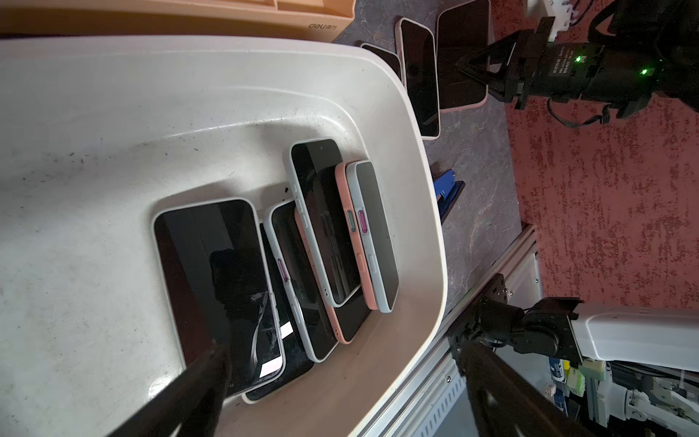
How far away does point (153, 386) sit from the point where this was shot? It's 18.6 cm away.
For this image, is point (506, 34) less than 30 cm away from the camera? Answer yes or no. no
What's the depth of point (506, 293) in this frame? Around 51.8 cm.
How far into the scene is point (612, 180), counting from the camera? Looks like 49.1 cm.
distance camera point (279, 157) Somewhere near 24.2 cm.
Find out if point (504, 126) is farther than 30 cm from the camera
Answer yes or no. yes
